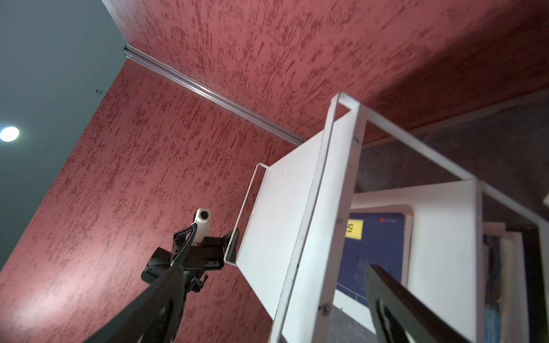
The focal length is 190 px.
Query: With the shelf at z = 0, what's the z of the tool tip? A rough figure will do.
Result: The drop is 2 inches.
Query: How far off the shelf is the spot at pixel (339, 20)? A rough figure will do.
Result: Its height is 0 inches.
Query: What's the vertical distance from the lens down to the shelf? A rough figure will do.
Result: The camera is at 4 inches.
